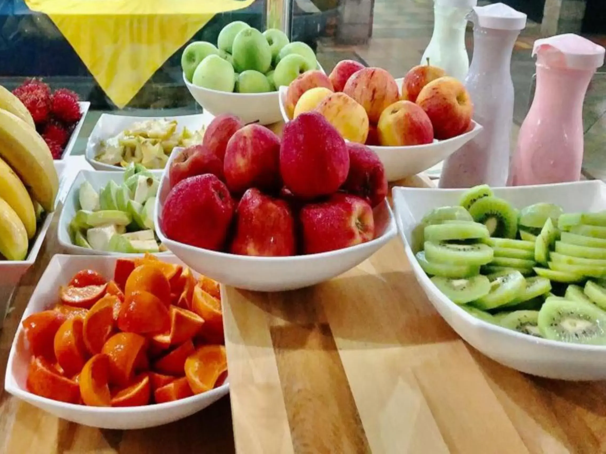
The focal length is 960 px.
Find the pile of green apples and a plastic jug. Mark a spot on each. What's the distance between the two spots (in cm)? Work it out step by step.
Pile of green apples: at (247, 59), depth ≈ 157.6 cm
Plastic jug: at (487, 100), depth ≈ 120.9 cm
Gap across the image ≈ 30.3 cm
Depth gap = 157.6 − 120.9 = 36.7 cm
Total distance = √(gap across the image² + depth gap²) = √(30.3² + 36.7²) = 47.6 cm
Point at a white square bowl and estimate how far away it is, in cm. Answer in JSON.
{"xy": [273, 266], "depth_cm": 91.8}
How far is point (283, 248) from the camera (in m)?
0.93
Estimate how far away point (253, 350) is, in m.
0.93
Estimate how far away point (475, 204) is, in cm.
101.2
